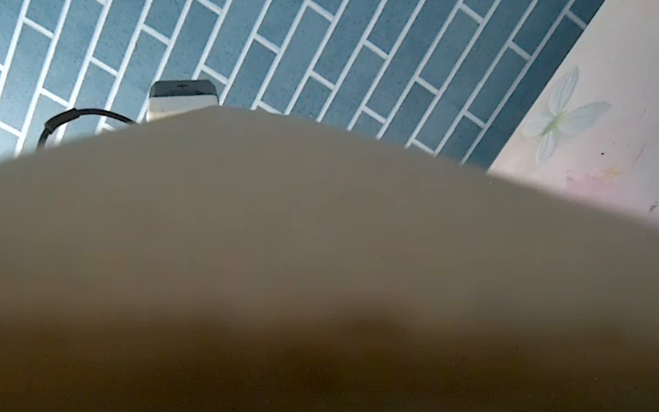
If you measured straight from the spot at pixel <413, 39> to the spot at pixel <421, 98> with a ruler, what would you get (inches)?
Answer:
2.8
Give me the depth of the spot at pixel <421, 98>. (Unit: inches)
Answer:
27.2
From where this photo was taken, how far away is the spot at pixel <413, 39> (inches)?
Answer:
26.3
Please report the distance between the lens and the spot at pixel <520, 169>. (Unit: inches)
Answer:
24.0
